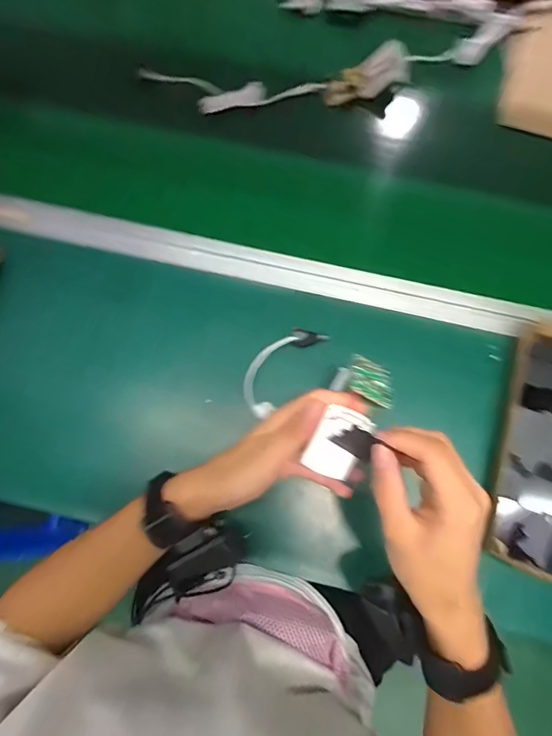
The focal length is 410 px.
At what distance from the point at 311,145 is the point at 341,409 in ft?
2.467

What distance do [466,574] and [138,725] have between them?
0.249 meters

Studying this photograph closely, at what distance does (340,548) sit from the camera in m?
0.415

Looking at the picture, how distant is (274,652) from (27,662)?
234 mm

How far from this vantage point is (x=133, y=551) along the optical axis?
1.104ft

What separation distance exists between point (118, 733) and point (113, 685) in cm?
4.7

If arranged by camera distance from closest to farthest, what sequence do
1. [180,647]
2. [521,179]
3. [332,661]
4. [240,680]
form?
[240,680] → [180,647] → [332,661] → [521,179]

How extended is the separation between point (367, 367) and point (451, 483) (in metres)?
0.122

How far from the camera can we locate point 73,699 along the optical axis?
28.7cm

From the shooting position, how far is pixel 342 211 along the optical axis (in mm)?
977

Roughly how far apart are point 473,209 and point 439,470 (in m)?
0.856

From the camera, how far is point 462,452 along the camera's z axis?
47.8 centimetres

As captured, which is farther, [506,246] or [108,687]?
[506,246]

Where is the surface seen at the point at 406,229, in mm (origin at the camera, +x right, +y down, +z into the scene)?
(314, -332, 975)

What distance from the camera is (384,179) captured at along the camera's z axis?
3.124 feet

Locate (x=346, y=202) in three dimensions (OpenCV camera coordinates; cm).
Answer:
(16.6, -39.2, 96.3)

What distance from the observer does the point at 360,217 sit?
0.985 m

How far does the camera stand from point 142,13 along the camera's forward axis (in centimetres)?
64.0

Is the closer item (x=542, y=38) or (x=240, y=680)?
(x=240, y=680)

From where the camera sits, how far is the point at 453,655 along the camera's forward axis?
268 millimetres

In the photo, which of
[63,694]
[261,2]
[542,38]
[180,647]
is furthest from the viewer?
[261,2]

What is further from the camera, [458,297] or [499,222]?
[499,222]

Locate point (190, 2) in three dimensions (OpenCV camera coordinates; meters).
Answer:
(-0.139, -0.590, 0.656)
